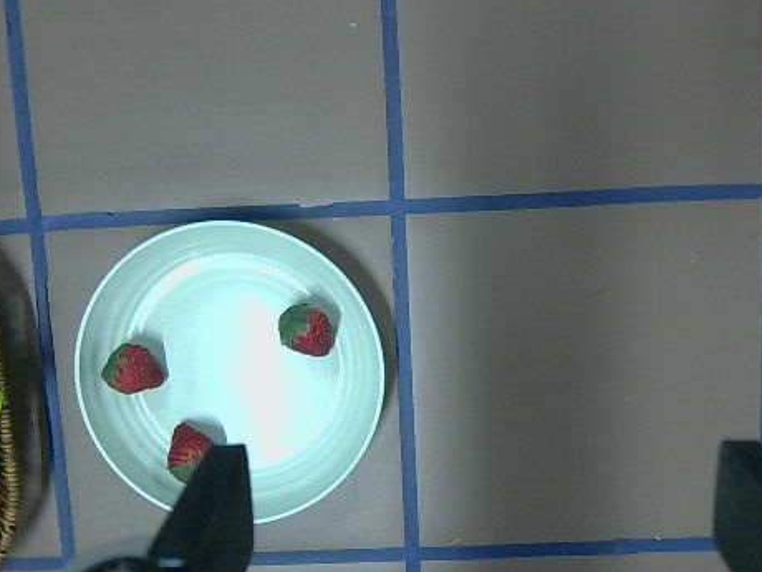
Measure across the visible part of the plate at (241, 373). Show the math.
Real size ≈ 19.9 cm
Edges: (76, 344), (383, 394)
Size in the image = √((383 - 76)² + (394 - 344)²) = 311 px
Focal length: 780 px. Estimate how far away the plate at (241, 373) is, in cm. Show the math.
Depth = focal length · real size / size in the image = 780 · 19.9 / 311 = 49.9 cm
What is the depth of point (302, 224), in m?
0.51
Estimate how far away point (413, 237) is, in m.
0.50
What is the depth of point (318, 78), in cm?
49.2
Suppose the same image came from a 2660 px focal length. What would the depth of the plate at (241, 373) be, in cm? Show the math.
Depth = focal length · real size / size in the image = 2660 · 19.9 / 311 = 170.2 cm
